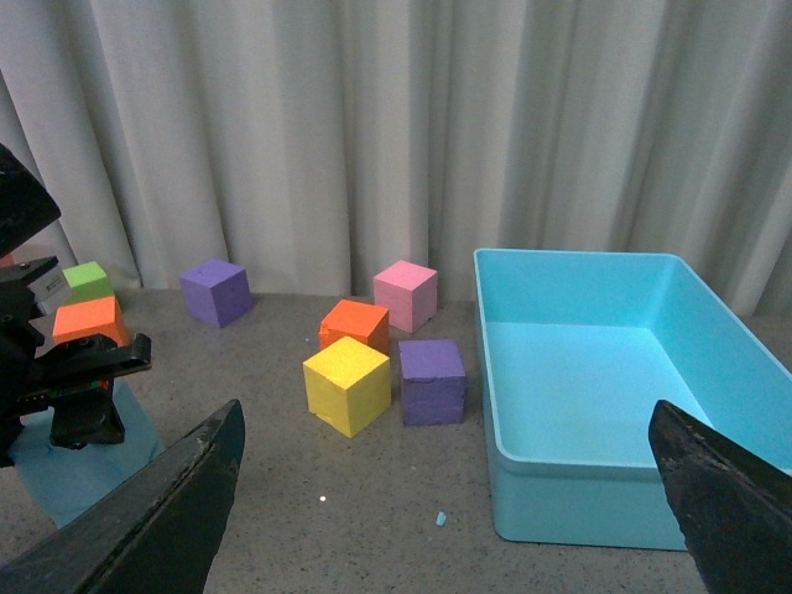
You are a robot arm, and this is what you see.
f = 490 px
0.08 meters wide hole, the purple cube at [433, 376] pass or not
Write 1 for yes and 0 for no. 1
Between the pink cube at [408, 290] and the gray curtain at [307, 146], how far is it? 0.217 meters
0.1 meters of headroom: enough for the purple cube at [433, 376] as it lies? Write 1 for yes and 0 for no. 1
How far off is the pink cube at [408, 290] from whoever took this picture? 0.602 meters
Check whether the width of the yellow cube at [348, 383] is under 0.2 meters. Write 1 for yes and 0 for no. 1
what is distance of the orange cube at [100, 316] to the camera 0.551 meters
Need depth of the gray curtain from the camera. 0.607 meters
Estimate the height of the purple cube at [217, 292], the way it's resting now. 0.059 meters
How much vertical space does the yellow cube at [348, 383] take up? 0.063 meters
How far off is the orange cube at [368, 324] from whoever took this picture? 0.526 meters
